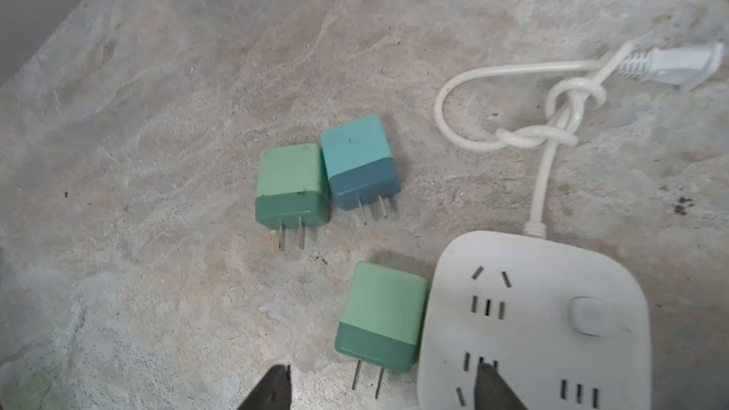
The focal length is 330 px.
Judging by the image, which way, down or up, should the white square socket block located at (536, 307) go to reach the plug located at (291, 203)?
up

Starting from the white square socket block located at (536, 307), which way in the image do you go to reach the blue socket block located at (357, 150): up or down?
up

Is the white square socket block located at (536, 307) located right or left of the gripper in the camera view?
right

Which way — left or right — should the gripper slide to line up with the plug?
left

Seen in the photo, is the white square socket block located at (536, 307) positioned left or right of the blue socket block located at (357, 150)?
right

